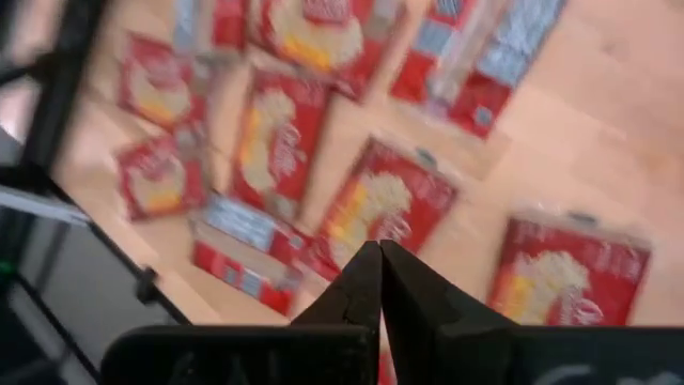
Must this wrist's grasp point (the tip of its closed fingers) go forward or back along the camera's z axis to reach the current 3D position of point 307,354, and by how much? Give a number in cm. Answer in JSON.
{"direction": "back", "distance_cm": 7.4}

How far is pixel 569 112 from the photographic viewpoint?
0.955ft

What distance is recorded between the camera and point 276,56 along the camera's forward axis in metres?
0.392

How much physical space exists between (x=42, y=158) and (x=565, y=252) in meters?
0.737

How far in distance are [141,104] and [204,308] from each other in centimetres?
29.4

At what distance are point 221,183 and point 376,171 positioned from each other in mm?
207

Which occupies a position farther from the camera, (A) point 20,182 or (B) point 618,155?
(A) point 20,182

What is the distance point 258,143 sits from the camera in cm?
40.0

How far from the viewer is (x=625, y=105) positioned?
0.905ft

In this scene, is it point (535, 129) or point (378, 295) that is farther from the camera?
point (535, 129)

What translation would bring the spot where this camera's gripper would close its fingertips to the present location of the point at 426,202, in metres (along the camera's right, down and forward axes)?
(0.070, -0.011, 0.223)

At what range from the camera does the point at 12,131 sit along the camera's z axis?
0.584 meters

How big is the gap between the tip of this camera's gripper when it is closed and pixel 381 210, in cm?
24.2

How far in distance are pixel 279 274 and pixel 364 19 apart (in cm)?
28.9

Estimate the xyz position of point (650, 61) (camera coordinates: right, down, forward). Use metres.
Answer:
(0.241, -0.104, 0.268)

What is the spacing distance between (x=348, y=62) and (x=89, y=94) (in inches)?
16.97

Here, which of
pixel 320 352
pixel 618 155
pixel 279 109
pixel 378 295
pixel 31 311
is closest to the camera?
pixel 320 352

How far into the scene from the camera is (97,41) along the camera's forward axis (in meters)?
0.507

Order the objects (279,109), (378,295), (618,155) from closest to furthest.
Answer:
(378,295), (618,155), (279,109)

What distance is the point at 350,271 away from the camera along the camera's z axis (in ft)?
0.268

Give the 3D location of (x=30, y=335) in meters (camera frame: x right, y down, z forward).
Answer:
(-1.853, 0.832, 2.032)

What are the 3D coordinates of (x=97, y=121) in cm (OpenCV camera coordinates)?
(-37.4, -11.2, 52.2)

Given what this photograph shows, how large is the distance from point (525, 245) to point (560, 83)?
142 millimetres

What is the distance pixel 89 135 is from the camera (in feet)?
1.747

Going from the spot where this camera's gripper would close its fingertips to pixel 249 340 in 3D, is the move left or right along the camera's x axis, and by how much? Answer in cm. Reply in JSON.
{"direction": "left", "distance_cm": 2.0}

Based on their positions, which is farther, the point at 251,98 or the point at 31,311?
the point at 31,311

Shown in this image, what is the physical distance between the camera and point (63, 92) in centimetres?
52.1
